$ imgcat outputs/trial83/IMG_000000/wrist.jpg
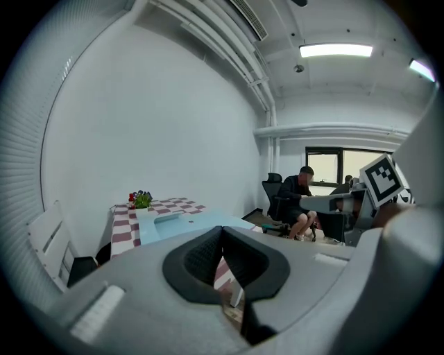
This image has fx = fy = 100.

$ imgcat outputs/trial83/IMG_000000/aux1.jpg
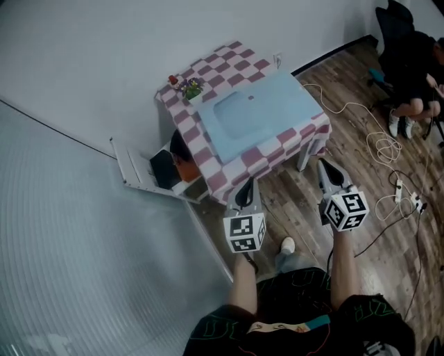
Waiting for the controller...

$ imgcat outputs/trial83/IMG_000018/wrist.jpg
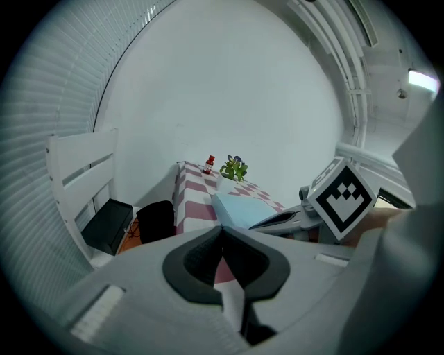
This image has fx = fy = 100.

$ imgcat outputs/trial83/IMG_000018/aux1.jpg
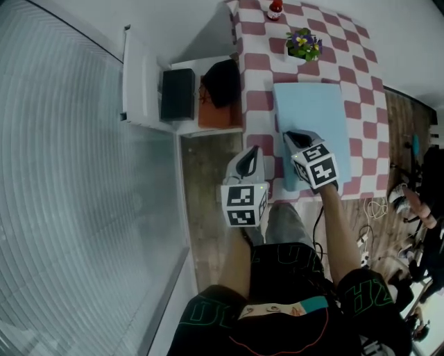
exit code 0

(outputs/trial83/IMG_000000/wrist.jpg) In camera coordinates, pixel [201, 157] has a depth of 1.18 m.
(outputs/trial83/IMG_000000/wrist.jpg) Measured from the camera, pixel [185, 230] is 0.43 m away.
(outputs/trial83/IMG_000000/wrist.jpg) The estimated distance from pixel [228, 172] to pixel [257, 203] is 1.57 m.
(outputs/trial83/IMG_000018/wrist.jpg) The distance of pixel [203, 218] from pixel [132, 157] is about 0.63 m.
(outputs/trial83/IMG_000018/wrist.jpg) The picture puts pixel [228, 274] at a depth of 0.15 m.
